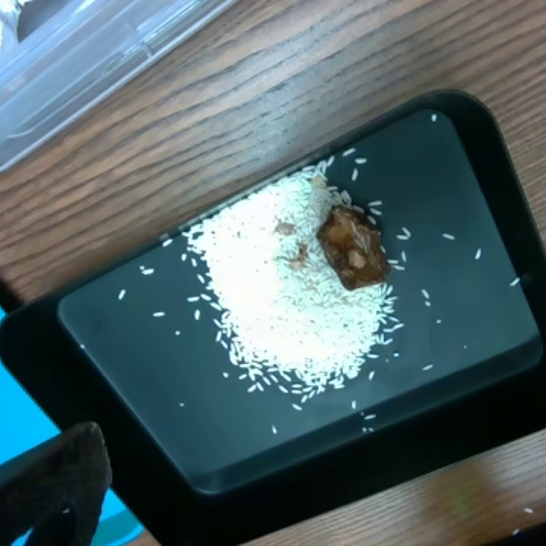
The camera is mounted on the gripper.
From the camera, how far is the small brown food scrap located at (349, 237), in centimetres?
24.7 cm.
Tell me if the tool tip is pointed at the small brown food scrap located at (349, 237) with no more than 3 cm of miss. (yes/no)
Yes.
